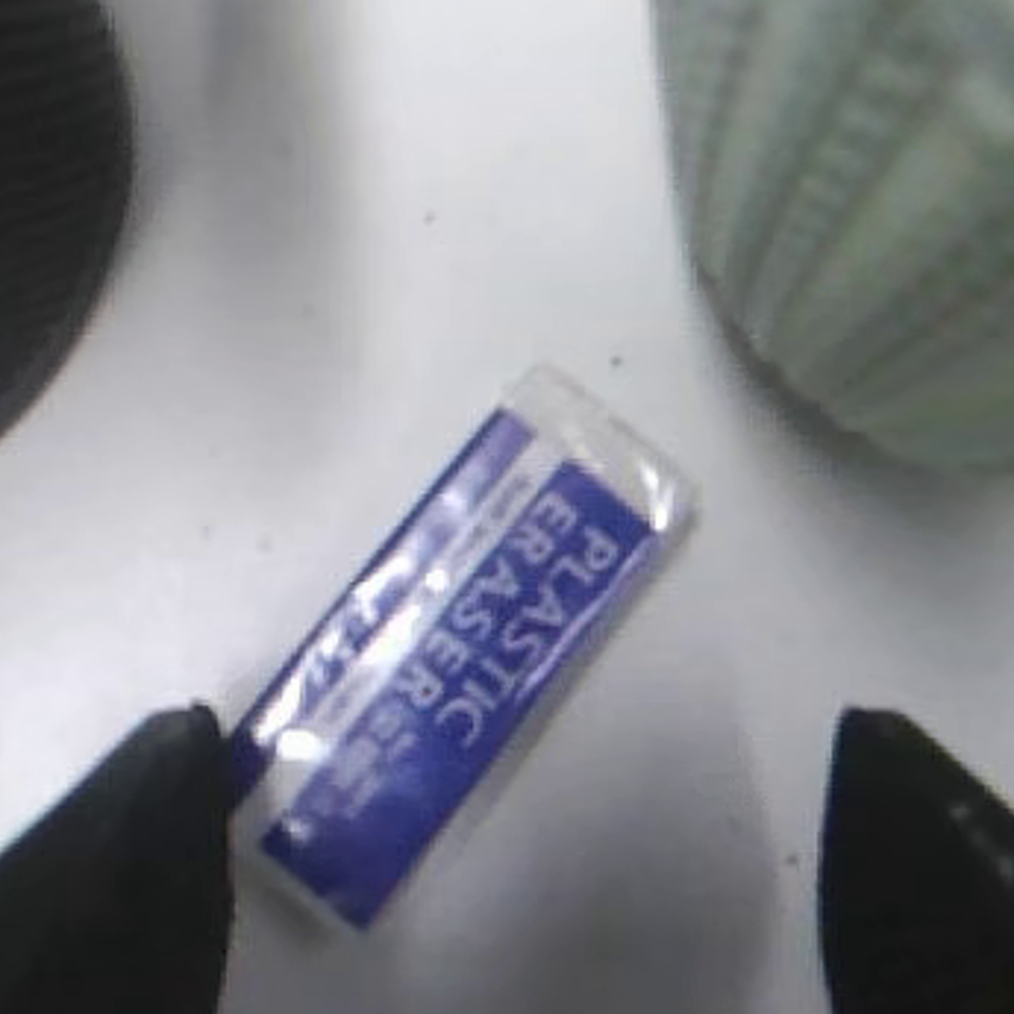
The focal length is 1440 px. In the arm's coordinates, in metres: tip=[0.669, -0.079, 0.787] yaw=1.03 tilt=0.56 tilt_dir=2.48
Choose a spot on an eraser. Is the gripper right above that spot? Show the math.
Eraser: pixel (468, 639)
Where the gripper would land: (503, 793)
Error right in the picture ≈ -0.004 m
Error up in the picture ≈ 0.014 m
Picture right, in the arm's axes = (cos(yaw), sin(yaw)) = (cos(1.03), sin(1.03)) = (0.515, 0.857)
Picture up, in the arm's axes = (-sin(yaw), cos(yaw)) = (-0.857, 0.515)
Move = error right · picture right + error up · picture up = -0.004 · (0.515, 0.857) + 0.014 · (-0.857, 0.515) = (-0.014, 0.004) m
Goal = tip + move = (0.669, -0.079) + (-0.014, 0.004) = (0.655, -0.075) m
Distance to move = √((-0.014)² + 0.004²) = 0.015 m
Lined up (within 0.02 m)? 0.015 < 0.02, so yes
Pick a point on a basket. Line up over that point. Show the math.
Basket: pixel (962, 216)
Where the gripper would land: (503, 793)
Error right in the picture ≈ 0.013 m
Error up in the picture ≈ 0.030 m
Picture right, in the arm's axes = (cos(yaw), sin(yaw)) = (cos(1.03), sin(1.03)) = (0.515, 0.857)
Picture up, in the arm's axes = (-sin(yaw), cos(yaw)) = (-0.857, 0.515)
Move = error right · picture right + error up · picture up = 0.013 · (0.515, 0.857) + 0.030 · (-0.857, 0.515) = (-0.019, 0.027) m
Goal = tip + move = (0.669, -0.079) + (-0.019, 0.027) = (0.650, -0.052) m
Distance to move = √((-0.019)² + 0.027²) = 0.033 m
Lined up to begin with (within 0.02 m)? 0.033 ≥ 0.02, so no
